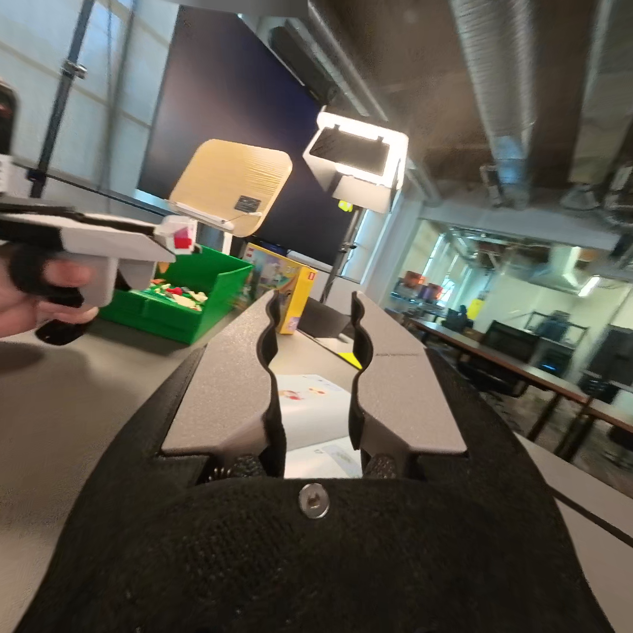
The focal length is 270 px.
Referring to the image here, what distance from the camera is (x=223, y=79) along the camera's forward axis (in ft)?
4.551

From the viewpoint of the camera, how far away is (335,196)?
858mm

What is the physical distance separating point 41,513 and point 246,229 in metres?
0.585

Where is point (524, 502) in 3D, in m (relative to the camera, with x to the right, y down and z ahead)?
(0.042, 0.037, 0.053)

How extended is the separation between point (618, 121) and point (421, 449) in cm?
367.4

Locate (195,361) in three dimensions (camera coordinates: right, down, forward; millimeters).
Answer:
(-40, 15, 88)

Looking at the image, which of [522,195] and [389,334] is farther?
[522,195]

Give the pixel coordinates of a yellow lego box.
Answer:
[294,298]

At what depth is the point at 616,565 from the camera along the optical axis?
0.792ft

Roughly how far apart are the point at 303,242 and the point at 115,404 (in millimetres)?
2041

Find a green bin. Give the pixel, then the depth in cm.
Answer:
(205, 318), 34.3 cm

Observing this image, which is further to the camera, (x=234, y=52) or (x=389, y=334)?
(x=234, y=52)

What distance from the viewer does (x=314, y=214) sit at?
210.1 cm

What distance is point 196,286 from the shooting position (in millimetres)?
577

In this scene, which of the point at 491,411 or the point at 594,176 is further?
the point at 594,176

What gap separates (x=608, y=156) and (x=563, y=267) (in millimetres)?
3023

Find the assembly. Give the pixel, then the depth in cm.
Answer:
(183, 241), 18.9 cm

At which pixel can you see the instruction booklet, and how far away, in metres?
[315,411], 0.278 metres

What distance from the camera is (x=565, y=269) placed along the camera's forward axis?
4.952m

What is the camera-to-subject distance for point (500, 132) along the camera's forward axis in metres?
2.691

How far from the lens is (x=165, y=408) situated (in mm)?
72
